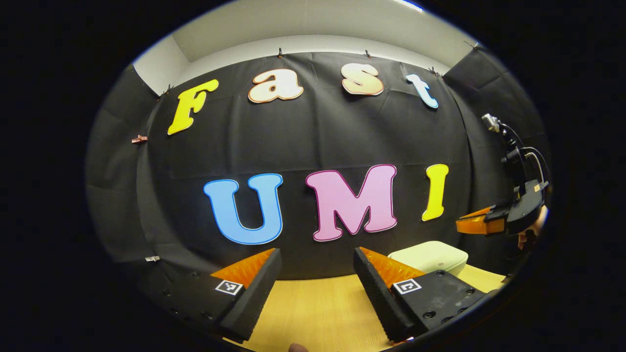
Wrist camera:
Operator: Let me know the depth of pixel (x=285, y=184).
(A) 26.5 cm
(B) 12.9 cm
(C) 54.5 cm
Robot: (C) 54.5 cm
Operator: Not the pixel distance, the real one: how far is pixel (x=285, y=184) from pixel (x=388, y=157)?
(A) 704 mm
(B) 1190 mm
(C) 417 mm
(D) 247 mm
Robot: (C) 417 mm
